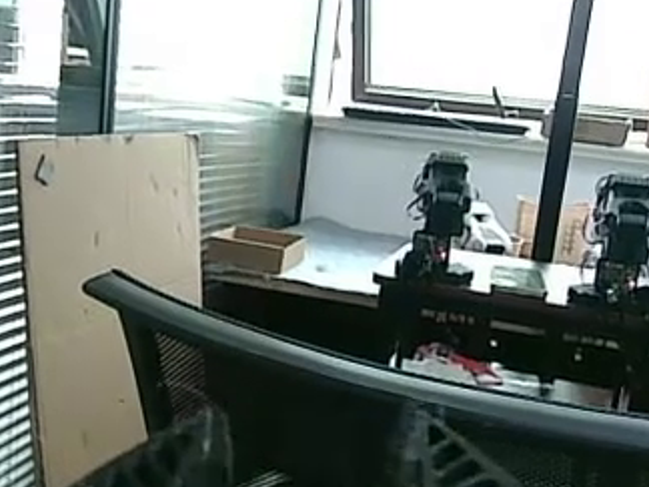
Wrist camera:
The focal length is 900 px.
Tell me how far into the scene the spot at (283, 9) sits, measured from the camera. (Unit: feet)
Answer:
5.7
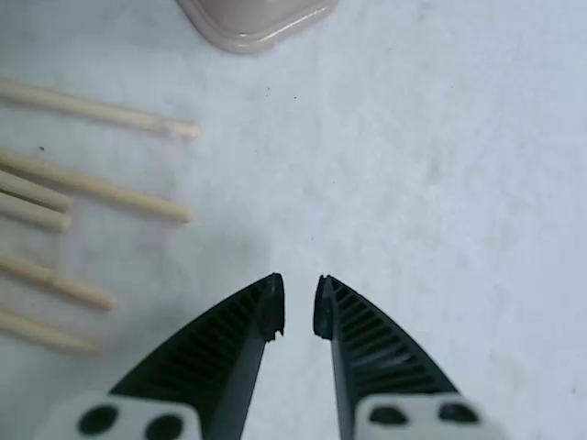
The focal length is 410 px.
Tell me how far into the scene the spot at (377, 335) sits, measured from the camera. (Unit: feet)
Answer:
0.3
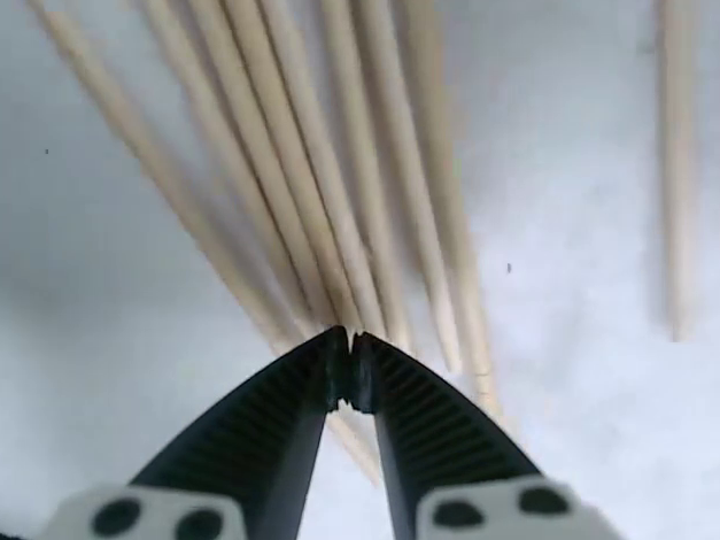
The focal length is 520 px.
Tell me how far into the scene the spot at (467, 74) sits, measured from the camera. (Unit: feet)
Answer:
0.4
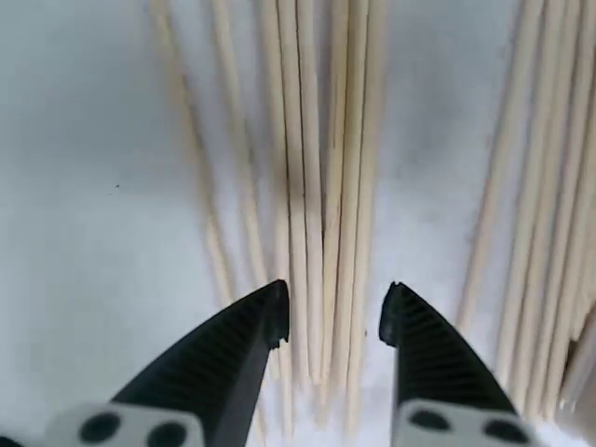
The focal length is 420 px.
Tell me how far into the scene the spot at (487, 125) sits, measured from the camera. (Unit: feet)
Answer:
0.5
